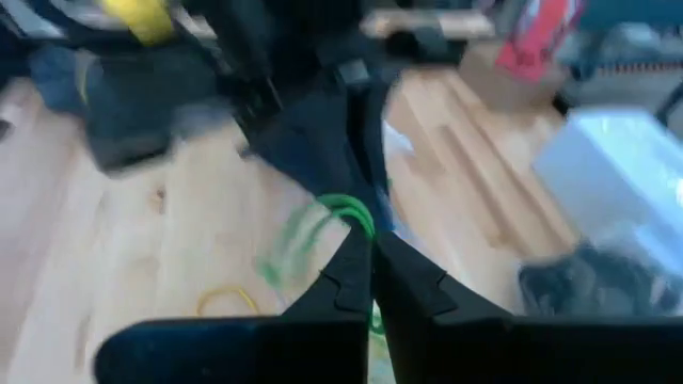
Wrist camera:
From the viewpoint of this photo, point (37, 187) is 12.9 in away.
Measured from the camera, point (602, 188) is 13.4 in away.
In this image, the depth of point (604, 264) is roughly 11.2 in.
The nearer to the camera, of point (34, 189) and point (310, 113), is point (310, 113).
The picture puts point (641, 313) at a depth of 10.4 in.
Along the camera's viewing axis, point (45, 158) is 13.8 in out.
